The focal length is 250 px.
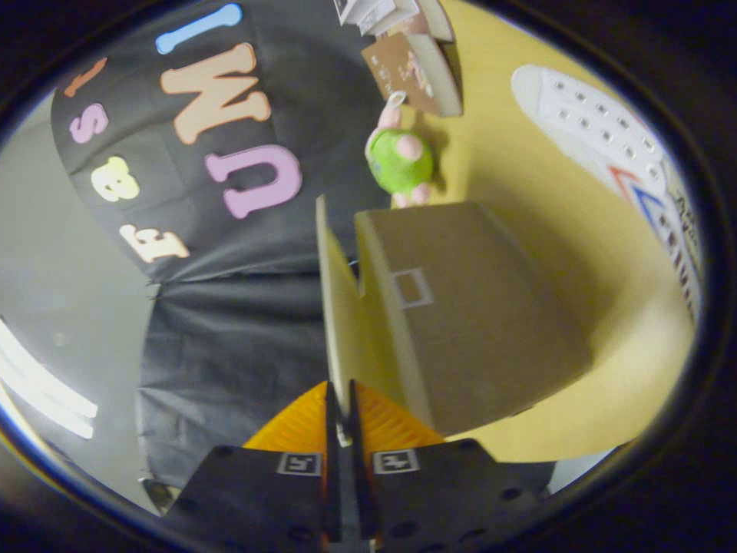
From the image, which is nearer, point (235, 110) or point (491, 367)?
point (491, 367)

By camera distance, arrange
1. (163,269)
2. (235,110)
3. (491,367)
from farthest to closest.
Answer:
(163,269) > (235,110) > (491,367)

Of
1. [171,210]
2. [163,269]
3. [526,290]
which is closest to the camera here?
[526,290]

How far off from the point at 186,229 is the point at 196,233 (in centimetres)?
5.0

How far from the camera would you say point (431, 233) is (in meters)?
0.243

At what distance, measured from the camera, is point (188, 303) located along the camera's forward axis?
3.291ft

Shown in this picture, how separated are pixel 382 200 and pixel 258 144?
51.0 centimetres

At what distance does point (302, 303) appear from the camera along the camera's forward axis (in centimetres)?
100.4

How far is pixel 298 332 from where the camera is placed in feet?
2.990

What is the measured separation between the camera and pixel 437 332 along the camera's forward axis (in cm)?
16.7

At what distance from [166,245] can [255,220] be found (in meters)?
0.521

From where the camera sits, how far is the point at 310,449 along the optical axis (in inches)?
2.81

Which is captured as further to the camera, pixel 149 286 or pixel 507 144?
pixel 149 286

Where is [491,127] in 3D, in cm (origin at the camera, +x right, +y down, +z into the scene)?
(15.4, -20.4, 22.4)

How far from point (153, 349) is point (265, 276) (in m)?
0.707

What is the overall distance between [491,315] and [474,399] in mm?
74

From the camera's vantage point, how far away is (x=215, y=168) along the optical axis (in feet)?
2.267

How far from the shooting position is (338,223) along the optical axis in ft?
3.281

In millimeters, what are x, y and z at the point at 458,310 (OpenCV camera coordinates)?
(68, 28, 179)

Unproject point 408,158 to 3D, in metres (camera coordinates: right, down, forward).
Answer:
(0.065, -0.205, 0.342)

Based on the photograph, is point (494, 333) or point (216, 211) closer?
point (494, 333)

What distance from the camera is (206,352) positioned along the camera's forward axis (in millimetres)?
833

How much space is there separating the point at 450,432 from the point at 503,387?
0.049m
